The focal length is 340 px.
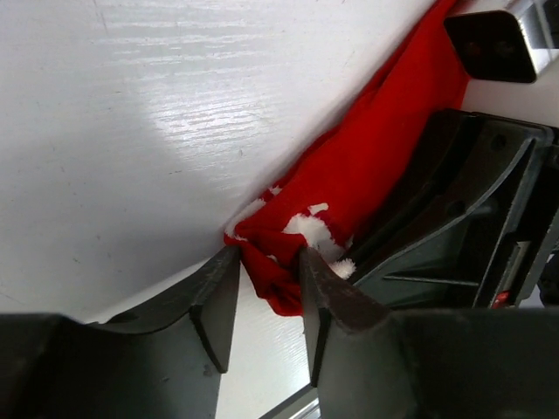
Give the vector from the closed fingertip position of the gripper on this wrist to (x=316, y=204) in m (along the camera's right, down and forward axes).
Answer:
(0.023, -0.021, 0.019)

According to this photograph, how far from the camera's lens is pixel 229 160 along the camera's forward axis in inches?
5.29

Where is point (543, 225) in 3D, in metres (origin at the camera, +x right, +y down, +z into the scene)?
(0.122, 0.005, 0.157)

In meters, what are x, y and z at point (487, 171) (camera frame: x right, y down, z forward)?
(0.091, -0.019, 0.150)

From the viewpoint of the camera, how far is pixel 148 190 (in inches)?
4.72

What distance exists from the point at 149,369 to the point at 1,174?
72mm

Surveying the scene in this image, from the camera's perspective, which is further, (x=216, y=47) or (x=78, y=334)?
(x=216, y=47)

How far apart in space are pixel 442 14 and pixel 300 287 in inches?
5.69

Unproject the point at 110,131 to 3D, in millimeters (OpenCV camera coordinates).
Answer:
(-52, -25, 103)

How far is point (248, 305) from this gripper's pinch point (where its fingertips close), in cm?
5.0

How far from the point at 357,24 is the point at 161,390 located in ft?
0.484

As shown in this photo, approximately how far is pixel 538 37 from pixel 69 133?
7.17 inches

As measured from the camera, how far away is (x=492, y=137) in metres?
0.152

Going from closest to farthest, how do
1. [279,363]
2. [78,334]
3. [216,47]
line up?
[78,334]
[216,47]
[279,363]

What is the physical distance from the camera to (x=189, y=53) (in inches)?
4.20

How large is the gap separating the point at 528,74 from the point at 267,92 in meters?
0.122

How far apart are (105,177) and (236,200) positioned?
0.053 m

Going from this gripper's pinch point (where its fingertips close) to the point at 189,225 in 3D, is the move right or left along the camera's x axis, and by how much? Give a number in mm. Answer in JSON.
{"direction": "left", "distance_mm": 31}

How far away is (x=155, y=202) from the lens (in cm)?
12.3

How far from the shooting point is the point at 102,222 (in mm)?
115

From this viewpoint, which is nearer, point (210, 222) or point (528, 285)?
point (210, 222)

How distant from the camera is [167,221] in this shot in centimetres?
13.0

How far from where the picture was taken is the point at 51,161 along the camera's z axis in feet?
0.319

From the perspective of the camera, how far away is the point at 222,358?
0.421ft

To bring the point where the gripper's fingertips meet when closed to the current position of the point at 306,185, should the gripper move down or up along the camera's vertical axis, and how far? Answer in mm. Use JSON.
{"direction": "up", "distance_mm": 29}

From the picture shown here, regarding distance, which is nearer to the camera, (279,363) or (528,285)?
(528,285)

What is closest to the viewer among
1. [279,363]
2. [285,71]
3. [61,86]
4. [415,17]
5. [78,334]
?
[78,334]
